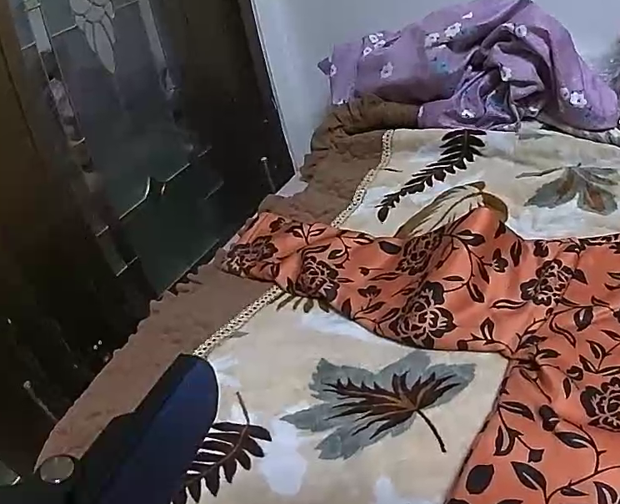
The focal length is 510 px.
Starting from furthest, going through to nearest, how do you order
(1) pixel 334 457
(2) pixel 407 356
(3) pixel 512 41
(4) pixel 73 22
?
1. (4) pixel 73 22
2. (3) pixel 512 41
3. (2) pixel 407 356
4. (1) pixel 334 457

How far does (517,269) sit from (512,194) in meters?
0.145

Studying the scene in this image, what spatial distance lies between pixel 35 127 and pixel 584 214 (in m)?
0.880

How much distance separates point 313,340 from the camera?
531 millimetres

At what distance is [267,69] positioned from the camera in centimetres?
121.1

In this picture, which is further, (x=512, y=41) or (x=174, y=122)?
(x=174, y=122)

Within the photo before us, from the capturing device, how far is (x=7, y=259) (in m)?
0.788

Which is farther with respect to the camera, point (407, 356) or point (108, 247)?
point (108, 247)

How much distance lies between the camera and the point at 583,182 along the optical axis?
1.981 feet

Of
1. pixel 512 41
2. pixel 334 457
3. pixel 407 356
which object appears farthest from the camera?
pixel 512 41

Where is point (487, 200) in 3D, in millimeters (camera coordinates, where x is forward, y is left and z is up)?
(606, -219, 63)

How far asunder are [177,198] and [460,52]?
67.3 cm

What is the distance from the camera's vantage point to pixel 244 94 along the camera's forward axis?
1.209 metres

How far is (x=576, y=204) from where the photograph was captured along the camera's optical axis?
591 mm

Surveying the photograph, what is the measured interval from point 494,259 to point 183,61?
82.2 cm

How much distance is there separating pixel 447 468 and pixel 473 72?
0.576 m

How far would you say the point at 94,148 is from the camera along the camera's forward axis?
907 millimetres

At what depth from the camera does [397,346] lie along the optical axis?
49.6 centimetres

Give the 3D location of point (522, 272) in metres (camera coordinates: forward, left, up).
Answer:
(0.516, -0.227, -0.024)

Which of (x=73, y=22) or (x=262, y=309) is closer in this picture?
(x=262, y=309)

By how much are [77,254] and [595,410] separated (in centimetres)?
88.2

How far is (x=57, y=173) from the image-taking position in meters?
0.848

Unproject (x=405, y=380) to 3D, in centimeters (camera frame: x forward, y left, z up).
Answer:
(45.0, -8.3, -11.7)
